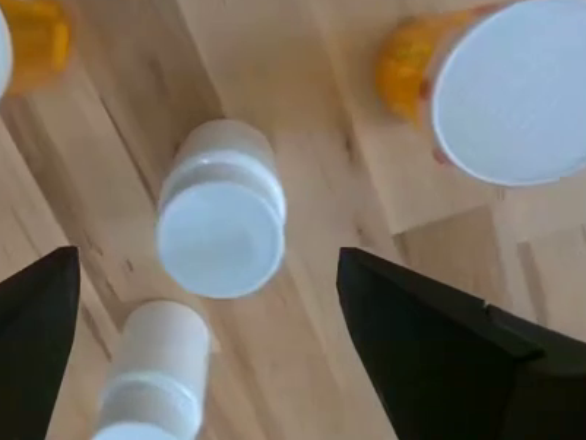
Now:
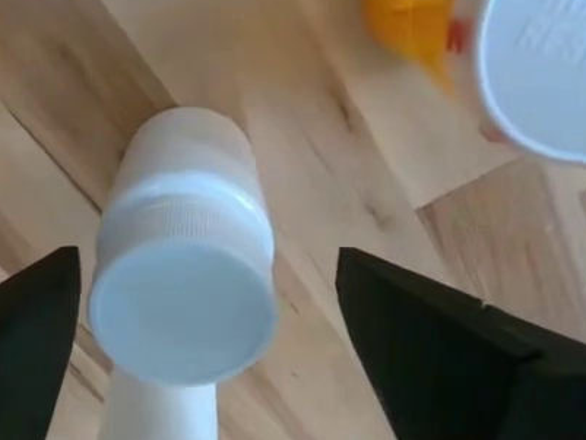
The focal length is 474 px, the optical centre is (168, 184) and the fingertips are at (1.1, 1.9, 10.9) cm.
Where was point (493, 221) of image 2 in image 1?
[452, 255]
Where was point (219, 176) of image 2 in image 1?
[255, 159]
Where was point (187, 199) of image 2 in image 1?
[233, 167]
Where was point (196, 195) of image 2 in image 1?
[237, 165]
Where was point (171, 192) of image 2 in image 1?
[219, 161]
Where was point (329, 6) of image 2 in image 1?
[351, 69]
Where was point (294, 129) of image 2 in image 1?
[310, 152]
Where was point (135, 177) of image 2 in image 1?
[189, 155]
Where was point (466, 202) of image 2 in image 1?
[433, 237]
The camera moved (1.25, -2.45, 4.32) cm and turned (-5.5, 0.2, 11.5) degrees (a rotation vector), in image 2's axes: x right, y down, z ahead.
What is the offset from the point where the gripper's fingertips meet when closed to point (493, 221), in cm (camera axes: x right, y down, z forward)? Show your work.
Same point in image 1: (452, 255)
Lens distortion: small
With the camera's turn undone = (452, 255) rotated by (5.5, -0.2, -11.5) degrees = (453, 152)
Disparity in y = 152 - 221 = -69 px
Pixels from centre = 152 - 184 = -32 px
Depth = (focal length · move down - pixels from centre · move ahead) / disparity = (474 · (-2.45) - (-32) · 4.32) / (-69) = (-1161.3 - (-138.24)) / (-69) = -1023.06 / (-69) = 14.8 cm
Right of the camera = (x - centre x) · depth / focal length = (493 - 168) · 14.8 / 474 = 10.1 cm
Down from the camera = (y - centre y) · depth / focal length = (221 - 184) · 14.8 / 474 = 1.2 cm
From the fingertips = (right, down, depth) - fingertips = (10.1, 1.2, 14.8) - (1.1, 1.9, 10.9) = (9.0, -0.7, 3.9) cm
Would closing now pinch that exact spot? no
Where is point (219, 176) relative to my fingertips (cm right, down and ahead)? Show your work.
Same point in image 1: (255, 159)
Lens distortion: small
With the camera's turn undone = (255, 159) rotated by (5.5, -0.2, -11.5) degrees = (243, 96)
Disparity in y = 96 - 176 = -80 px
Pixels from centre = 96 - 184 = -88 px
Depth = (focal length · move down - pixels from centre · move ahead) / disparity = (474 · (-2.45) - (-88) · 4.32) / (-80) = (-1161.3 - (-380.16)) / (-80) = -781.14 / (-80) = 9.8 cm
Right of the camera = (x - centre x) · depth / focal length = (219 - 168) · 9.8 / 474 = 1.1 cm
Down from the camera = (y - centre y) · depth / focal length = (176 - 184) · 9.8 / 474 = -0.2 cm
From the fingertips = (right, down, depth) - fingertips = (1.1, -0.2, 9.8) - (1.1, 1.9, 10.9) = (0.0, -2.1, -1.1) cm
Would closing now pinch that exact spot? no
